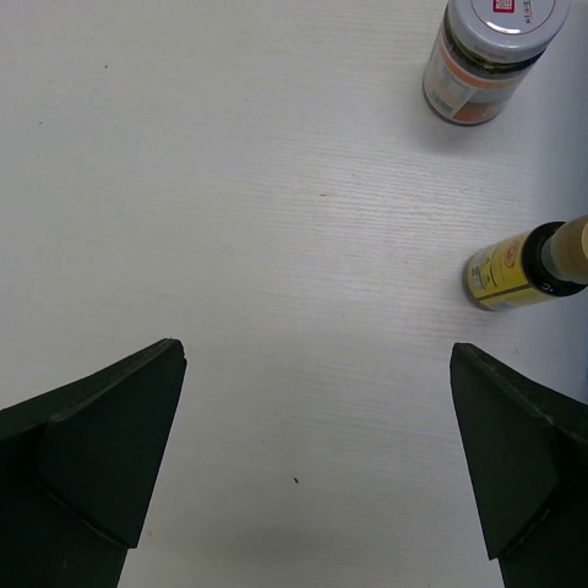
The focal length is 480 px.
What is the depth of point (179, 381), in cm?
14.9
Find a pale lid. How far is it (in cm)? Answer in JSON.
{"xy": [507, 31], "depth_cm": 24.7}
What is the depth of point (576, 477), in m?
0.071
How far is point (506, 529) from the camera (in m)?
0.100
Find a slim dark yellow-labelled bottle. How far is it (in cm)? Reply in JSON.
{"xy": [543, 263], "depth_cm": 21.8}
